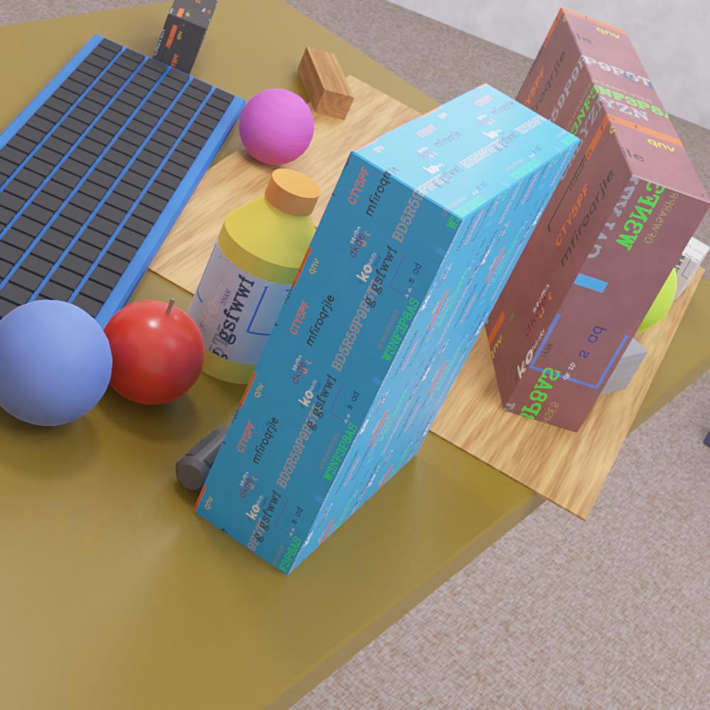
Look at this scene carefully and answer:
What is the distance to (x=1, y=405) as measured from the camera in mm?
839

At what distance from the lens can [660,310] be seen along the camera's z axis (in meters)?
1.18

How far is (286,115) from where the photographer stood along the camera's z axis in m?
1.18

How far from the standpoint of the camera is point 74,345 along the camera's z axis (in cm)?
82.2

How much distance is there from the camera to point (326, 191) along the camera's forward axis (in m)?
1.22

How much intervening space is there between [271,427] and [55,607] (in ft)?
0.46

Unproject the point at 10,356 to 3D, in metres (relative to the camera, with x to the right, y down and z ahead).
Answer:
(-0.176, 0.001, 0.818)

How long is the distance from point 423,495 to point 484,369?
171 millimetres

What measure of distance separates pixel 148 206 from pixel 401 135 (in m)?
0.33

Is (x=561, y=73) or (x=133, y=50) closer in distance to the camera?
(x=561, y=73)

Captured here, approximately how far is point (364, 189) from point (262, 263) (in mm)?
188

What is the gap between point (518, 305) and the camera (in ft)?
3.56

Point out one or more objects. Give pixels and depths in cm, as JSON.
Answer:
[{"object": "box", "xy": [184, 33], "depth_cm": 125.8}, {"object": "bottle", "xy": [253, 274], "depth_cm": 92.2}]

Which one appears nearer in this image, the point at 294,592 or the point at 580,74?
the point at 294,592

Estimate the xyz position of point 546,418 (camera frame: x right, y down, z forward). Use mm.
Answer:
(127, 42, 1061)

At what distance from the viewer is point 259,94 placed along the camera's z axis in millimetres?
1195

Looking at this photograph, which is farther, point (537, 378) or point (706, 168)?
point (706, 168)

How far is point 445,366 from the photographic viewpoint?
2.934ft
